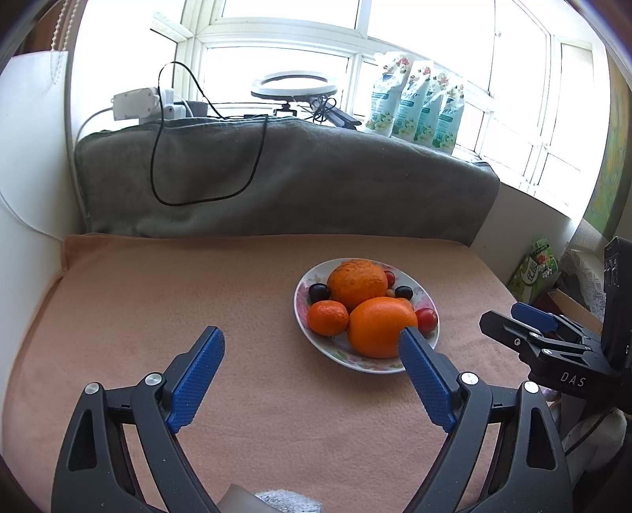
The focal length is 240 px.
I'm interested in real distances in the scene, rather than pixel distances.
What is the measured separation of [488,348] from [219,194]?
449 millimetres

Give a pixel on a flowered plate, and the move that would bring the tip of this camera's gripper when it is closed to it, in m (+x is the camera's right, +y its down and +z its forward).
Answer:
[371,365], offset (0.059, 0.067, 0.087)

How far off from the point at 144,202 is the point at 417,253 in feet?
1.609

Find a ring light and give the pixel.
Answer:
[294, 85]

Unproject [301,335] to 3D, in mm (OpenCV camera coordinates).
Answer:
(-12, 83, 267)

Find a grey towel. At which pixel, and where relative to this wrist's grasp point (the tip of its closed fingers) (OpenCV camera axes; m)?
(296,182), offset (-0.021, -0.149, 0.202)

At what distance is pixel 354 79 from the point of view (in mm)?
854

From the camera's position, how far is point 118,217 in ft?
1.053

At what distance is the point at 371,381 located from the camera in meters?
0.224

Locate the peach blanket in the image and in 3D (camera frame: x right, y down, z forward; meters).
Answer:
[198, 300], at (-0.144, 0.049, 0.283)

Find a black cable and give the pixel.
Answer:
(152, 165)

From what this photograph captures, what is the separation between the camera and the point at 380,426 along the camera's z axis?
0.601 ft

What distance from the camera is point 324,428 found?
0.590ft

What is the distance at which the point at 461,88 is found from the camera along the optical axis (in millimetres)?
411

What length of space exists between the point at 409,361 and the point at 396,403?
152 mm

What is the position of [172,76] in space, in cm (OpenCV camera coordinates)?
(-56.8, -75.6, 64.7)

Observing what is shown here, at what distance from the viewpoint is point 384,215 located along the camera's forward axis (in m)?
0.414

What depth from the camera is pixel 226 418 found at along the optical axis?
0.575ft

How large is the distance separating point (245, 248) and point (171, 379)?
0.321m

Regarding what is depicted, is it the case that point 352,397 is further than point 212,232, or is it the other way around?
point 212,232

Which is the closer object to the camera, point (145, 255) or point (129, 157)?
point (129, 157)

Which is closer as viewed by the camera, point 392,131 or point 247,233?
point 247,233
